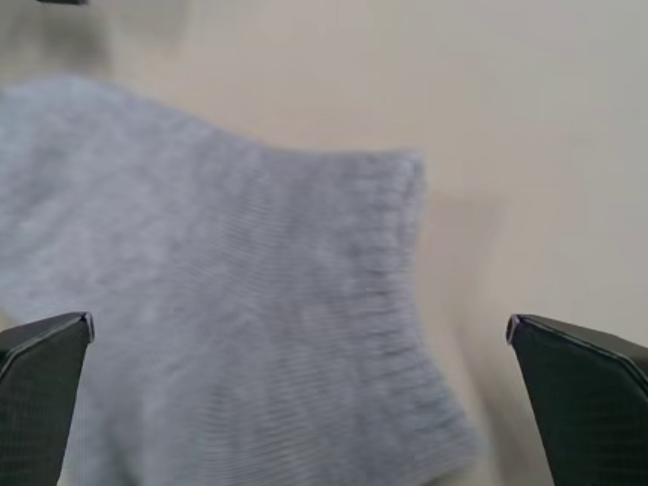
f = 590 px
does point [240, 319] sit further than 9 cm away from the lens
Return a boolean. true
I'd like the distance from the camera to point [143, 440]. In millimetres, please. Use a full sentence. The range from the camera to point [143, 440] is 144 mm.
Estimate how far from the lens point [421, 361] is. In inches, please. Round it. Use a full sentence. From the viewpoint of this photo, point [421, 361] is 5 in away.
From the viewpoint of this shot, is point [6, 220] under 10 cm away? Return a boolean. false
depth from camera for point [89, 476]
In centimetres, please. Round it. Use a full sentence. From where the picture was taken, point [89, 476] is about 15 cm away.
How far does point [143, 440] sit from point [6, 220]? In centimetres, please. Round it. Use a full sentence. The straight-line distance between point [6, 220] and point [143, 440] is 10 cm.
